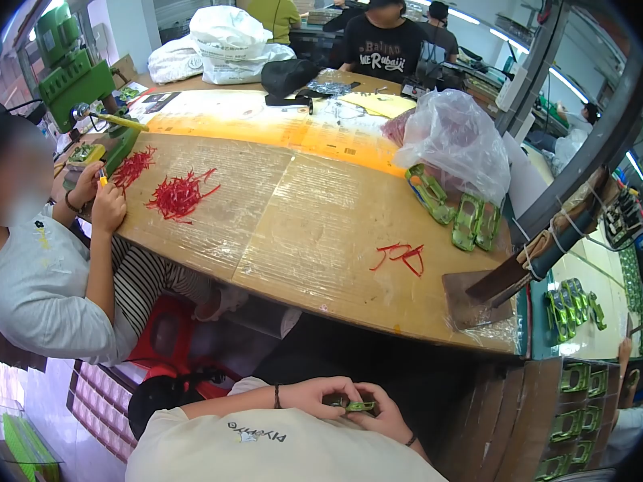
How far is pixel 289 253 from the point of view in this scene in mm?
395

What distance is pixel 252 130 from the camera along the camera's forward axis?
1.822 ft

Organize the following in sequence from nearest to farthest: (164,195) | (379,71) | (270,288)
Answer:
(270,288)
(164,195)
(379,71)

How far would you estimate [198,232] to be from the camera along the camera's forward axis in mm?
403

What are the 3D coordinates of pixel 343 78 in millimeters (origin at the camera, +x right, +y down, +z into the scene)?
(83, -591, 756)

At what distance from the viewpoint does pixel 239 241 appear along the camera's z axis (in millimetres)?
401

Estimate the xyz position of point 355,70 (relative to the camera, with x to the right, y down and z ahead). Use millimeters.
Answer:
(175, -863, 1023)

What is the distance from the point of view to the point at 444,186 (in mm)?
445

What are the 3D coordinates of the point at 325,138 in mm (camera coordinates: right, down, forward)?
(11, -241, 547)

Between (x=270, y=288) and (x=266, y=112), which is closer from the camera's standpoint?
(x=270, y=288)

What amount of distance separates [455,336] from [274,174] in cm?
44.6

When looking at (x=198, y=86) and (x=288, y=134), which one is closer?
(x=288, y=134)

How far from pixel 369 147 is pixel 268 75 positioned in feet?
1.344

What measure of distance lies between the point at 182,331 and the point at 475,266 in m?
1.102

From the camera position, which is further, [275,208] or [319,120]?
[319,120]

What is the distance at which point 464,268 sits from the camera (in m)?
0.400

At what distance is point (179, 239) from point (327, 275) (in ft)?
0.884

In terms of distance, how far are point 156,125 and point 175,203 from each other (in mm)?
415

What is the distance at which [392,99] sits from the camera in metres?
0.702

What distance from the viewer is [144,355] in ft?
1.886

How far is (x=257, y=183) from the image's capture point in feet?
1.526

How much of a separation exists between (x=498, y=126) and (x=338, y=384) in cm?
79.6

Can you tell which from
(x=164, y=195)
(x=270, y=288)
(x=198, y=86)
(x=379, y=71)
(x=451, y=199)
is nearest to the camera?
(x=270, y=288)
